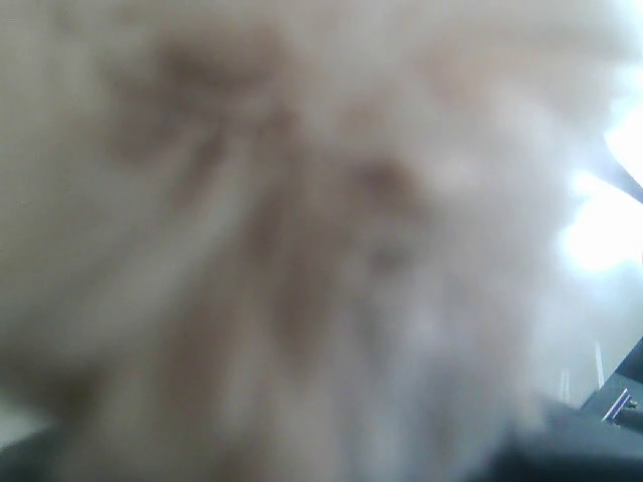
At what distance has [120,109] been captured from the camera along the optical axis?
9.46 inches

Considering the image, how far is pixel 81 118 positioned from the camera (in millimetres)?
233

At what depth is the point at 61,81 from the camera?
0.232 m
